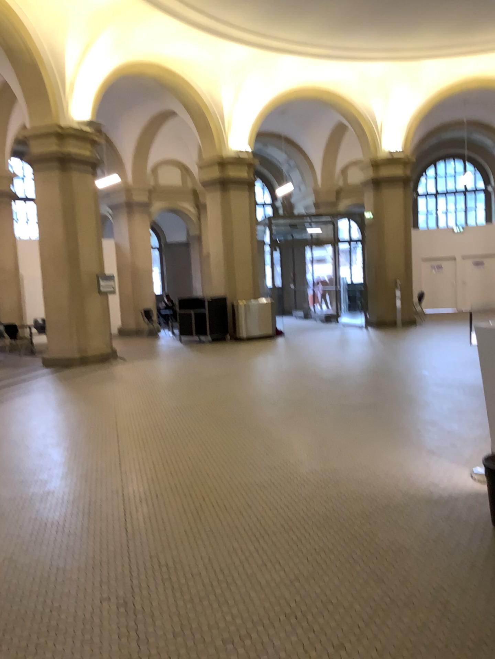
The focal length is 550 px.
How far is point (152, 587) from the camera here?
9.22 ft

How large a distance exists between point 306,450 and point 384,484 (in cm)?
92

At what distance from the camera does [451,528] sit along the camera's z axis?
3.28m

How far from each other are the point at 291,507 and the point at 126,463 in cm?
167

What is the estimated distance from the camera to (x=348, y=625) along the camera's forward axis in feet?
8.02

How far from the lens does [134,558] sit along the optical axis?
123 inches

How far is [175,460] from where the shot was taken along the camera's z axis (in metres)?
4.71

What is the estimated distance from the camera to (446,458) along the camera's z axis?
4.46 meters

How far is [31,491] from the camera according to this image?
4.20m

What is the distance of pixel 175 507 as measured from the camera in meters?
3.79

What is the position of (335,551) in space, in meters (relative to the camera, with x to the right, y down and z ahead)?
(0.48, 1.24, 3.07)

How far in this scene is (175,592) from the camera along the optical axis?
9.04 feet

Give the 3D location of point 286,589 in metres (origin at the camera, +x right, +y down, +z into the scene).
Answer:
(0.19, 1.30, 2.73)

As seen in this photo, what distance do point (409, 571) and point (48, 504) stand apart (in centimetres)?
252

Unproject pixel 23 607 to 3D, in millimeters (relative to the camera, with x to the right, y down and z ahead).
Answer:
(-1103, 1372, 2699)
